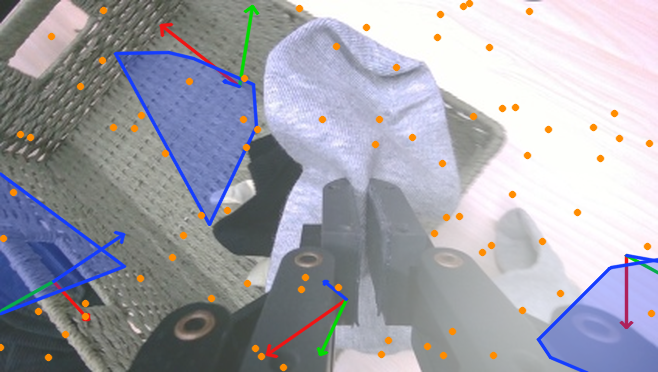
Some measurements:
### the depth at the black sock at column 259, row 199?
Approximately 263 millimetres

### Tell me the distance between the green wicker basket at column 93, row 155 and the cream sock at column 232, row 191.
Approximately 216 millimetres

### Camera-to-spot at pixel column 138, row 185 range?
Approximately 354 millimetres

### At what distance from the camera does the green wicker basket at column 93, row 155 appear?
Approximately 372 millimetres

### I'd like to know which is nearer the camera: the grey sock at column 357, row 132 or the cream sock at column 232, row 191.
The grey sock

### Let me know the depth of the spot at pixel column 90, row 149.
Approximately 375 millimetres

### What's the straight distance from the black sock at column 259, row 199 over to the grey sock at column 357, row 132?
Approximately 157 millimetres

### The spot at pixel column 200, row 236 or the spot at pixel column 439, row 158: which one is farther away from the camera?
The spot at pixel column 200, row 236

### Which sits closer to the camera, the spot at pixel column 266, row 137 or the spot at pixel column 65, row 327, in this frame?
The spot at pixel column 65, row 327

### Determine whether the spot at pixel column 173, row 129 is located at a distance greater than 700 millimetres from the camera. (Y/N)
N

